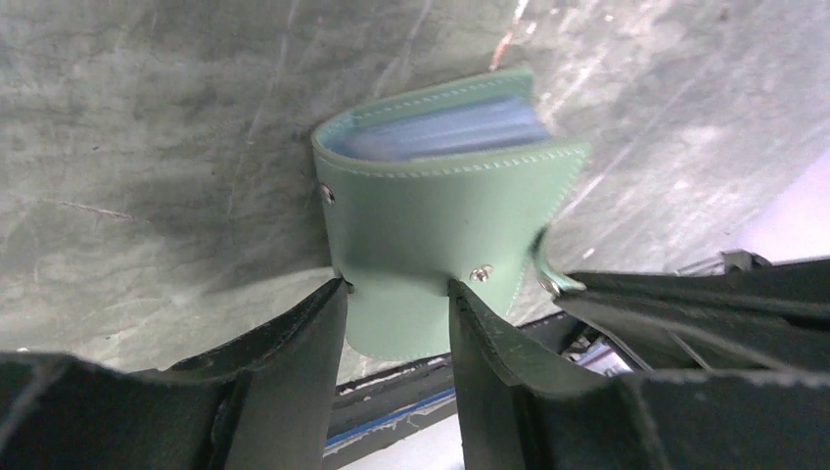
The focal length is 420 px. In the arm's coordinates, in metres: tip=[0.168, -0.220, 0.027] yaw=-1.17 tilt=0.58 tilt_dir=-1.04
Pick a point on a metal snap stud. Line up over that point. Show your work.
Metal snap stud: pixel (480, 274)
Spot straight below the gripper: (396, 287)
Offset right in the image ≈ 0.026 m
Offset up in the image ≈ 0.003 m
Image right, in the arm's axes = (cos(yaw), sin(yaw)) = (cos(-1.17), sin(-1.17)) = (0.390, -0.921)
Image up, in the arm's axes = (-sin(yaw), cos(yaw)) = (0.921, 0.390)
Move = offset right · image right + offset up · image up = 0.026 · (0.390, -0.921) + 0.003 · (0.921, 0.390) = (0.013, -0.023) m
New position = tip + move = (0.168, -0.220) + (0.013, -0.023) = (0.181, -0.243) m
Distance to move = √(0.013² + (-0.023)²) = 0.026 m
Lined up before the move (within 0.02 m)? 0.026 ≥ 0.02, so no
